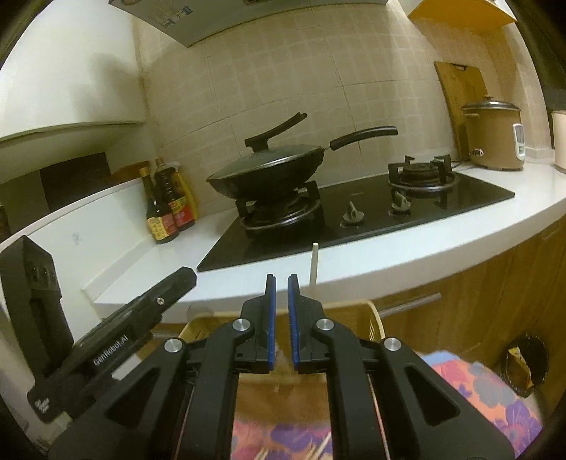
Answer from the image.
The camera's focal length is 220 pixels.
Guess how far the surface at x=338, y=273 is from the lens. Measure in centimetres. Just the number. 27.8
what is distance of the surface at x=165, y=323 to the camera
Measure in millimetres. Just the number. 355
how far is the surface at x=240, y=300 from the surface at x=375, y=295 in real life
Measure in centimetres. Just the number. 19.2
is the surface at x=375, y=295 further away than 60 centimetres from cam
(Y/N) N.
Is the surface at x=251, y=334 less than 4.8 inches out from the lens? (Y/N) Y.
